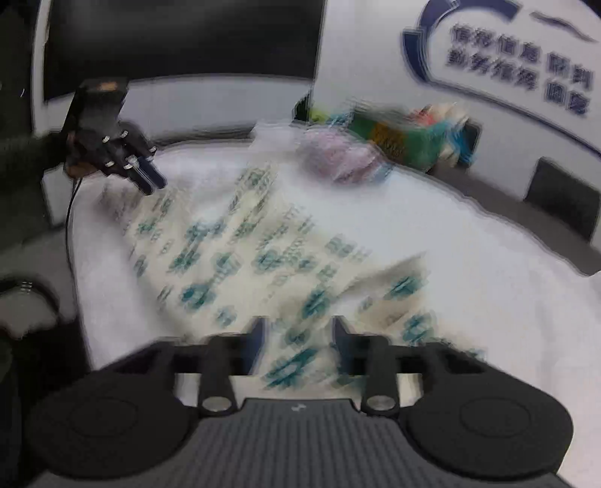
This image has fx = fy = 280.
nearer the camera? the spot at pixel [380, 26] or the folded pink garment seen at [338, 158]
The folded pink garment seen at [338, 158]
What's the range from the camera to the spot at pixel [224, 124]? Answer in centimeters.
208.6 centimeters
What's the range from the camera to the spot at pixel [422, 154]? Answer in centimeters.
66.1 centimeters
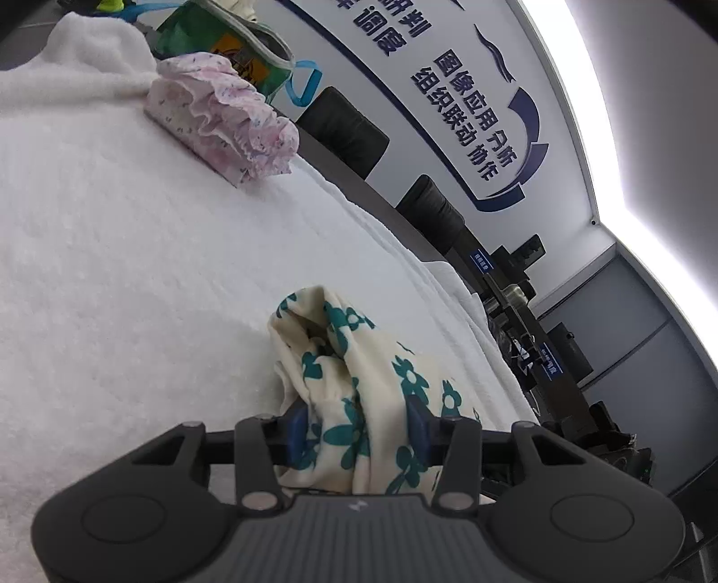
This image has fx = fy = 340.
nearer the camera? the white towel-covered table seen at [134, 268] or the folded pink frilly garment seen at [220, 117]
The white towel-covered table
What's the range from the camera to the spot at pixel [636, 358]? Answer in centimeters.
304.6 centimeters
What's the range from the camera to the spot at pixel [358, 163]? Answer in centimeters.
154.9 centimeters
